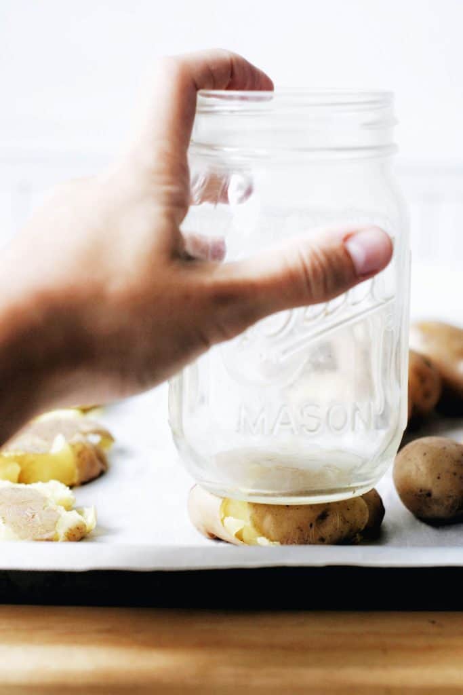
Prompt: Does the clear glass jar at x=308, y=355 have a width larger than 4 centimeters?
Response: Yep.

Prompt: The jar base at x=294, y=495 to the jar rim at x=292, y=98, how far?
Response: Looks like 13.0 centimeters.

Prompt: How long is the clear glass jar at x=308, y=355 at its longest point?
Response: Probably 13.8 centimeters.

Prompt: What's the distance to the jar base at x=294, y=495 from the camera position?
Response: Estimated at 47.1 centimeters.

